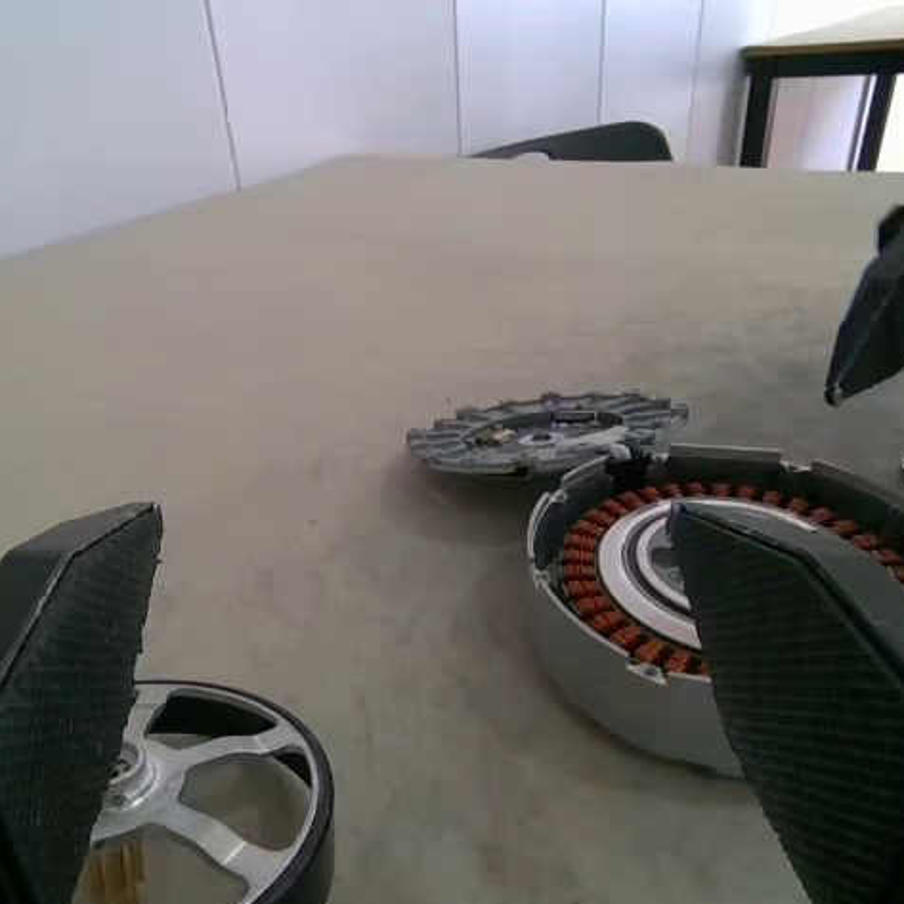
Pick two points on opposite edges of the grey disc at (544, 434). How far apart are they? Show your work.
True size ≈ 9.3 cm
Opposite edges: (417, 457), (686, 410)
Size in pixels = √((686 - 417)² + (457 - 410)²) = 273 px
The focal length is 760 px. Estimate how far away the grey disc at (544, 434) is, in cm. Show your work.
Depth = focal length × true size / size in pixels = 760 × 9.3 / 273 = 25.9 cm
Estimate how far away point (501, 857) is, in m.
0.15
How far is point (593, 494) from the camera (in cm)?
22.4
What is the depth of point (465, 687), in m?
0.19
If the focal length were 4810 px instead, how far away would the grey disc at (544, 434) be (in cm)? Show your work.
Depth = focal length × true size / size in pixels = 4810 × 9.3 / 273 = 163.9 cm
